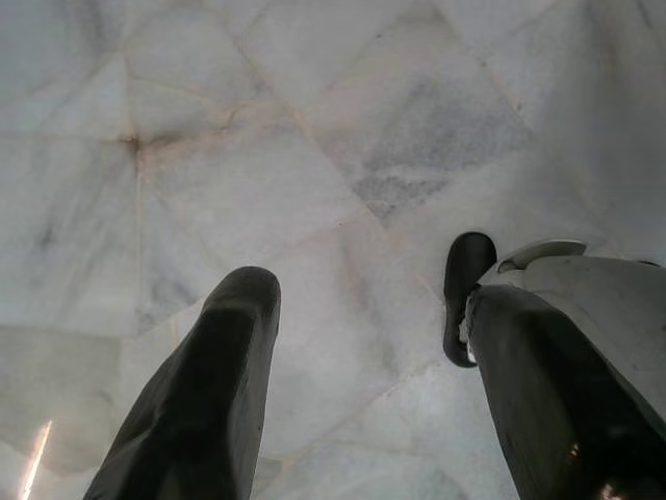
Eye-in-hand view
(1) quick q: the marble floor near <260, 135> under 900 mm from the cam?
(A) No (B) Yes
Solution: B
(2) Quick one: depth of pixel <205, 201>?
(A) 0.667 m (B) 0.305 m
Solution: A
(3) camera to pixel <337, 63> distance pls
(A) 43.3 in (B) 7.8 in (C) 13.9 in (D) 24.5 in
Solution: D
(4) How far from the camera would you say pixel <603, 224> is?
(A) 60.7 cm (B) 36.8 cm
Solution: A
